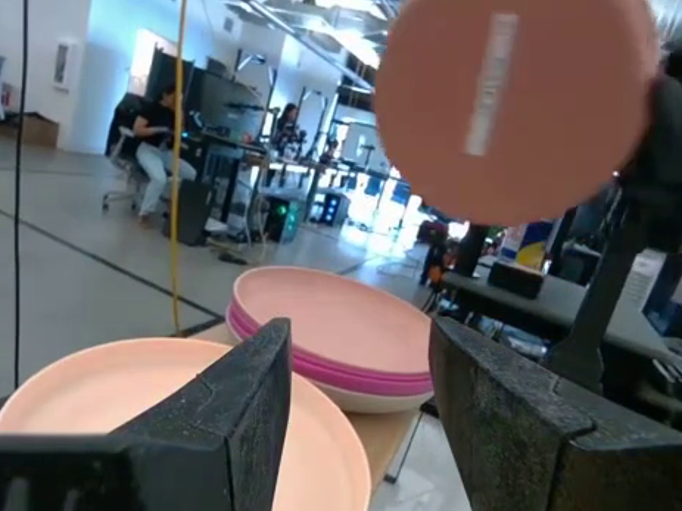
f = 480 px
Which of the surface at (370, 21) and the surface at (589, 71) is at the front, depth-wise? Answer in a sentence. It's the surface at (589, 71).
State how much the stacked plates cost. Can't tell from the photo.
Please tell me the depth of the plate at (516, 103) as seen from the camera. Give it in meters. Tell me briefly. Looks like 0.31 m.
Is it the surface at (2, 330) or the surface at (227, 28) that's closer to the camera? Answer in a sentence. It looks like the surface at (2, 330) is nearer.
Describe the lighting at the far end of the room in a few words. Very bright and overexposed.
Checking: how far is the surface at (139, 254) from my camera right now (meters)? Tell me briefly. Approximately 3.32 m.
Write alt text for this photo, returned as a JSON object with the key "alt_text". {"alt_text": "View past two dark gripper fingers toward pink and peach plates, with people at desks in the background of a large workspace."}
